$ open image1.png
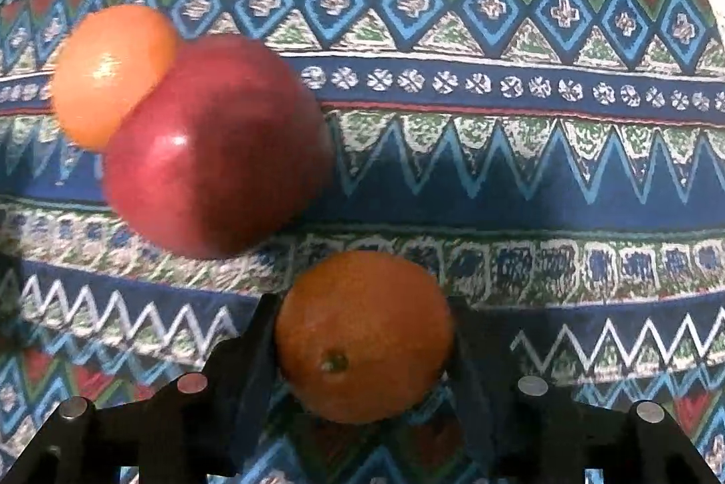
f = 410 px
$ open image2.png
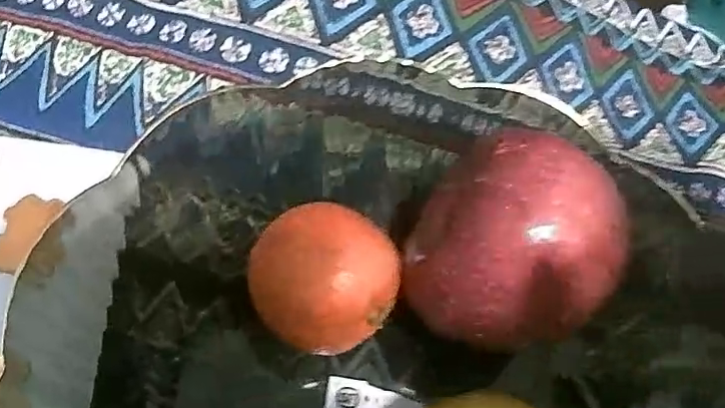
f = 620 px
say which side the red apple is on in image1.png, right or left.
Left
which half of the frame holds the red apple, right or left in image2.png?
Right
